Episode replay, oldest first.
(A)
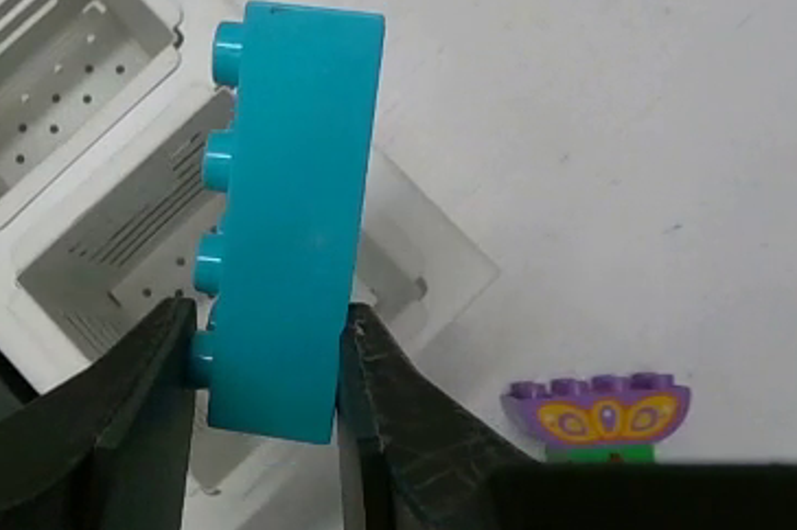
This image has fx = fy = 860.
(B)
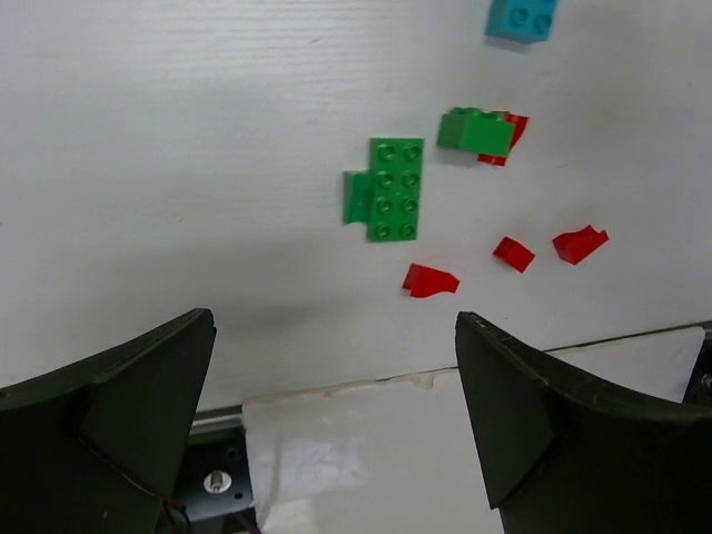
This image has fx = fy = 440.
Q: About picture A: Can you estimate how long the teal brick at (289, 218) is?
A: 2.5 inches
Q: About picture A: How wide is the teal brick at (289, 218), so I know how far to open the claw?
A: 0.8 inches
